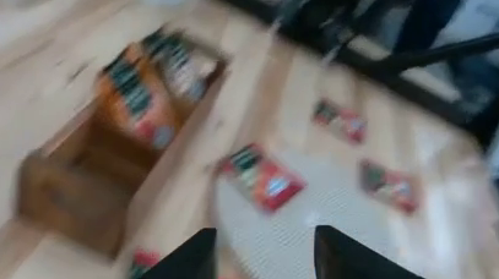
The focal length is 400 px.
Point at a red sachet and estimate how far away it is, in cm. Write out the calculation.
Location: (270, 185)
Edges: (233, 154), (287, 200)
Apparent span = sqrt((287 - 233)^2 + (200 - 154)^2) = 71 px
Physical span ≈ 7.0 cm
Depth = focal length * physical span / apparent span = 400 * 7.0 / 71 = 39.4 cm
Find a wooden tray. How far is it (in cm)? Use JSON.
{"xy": [85, 208], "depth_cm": 25.2}
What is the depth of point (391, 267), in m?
0.08
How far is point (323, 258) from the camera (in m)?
0.10
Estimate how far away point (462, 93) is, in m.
0.79
